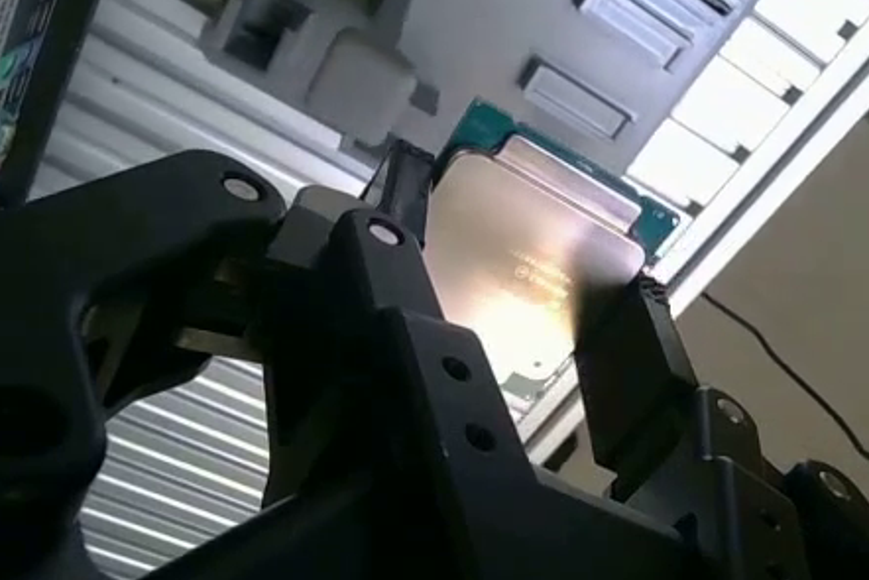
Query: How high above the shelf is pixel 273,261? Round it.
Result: about 30 cm
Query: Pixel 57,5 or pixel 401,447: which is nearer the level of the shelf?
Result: pixel 57,5
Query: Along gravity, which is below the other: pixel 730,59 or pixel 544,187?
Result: pixel 730,59
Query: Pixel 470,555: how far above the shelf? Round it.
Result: about 34 cm
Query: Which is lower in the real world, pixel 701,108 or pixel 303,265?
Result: pixel 701,108
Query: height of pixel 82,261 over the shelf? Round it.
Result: about 32 cm
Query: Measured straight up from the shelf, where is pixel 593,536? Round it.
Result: about 33 cm
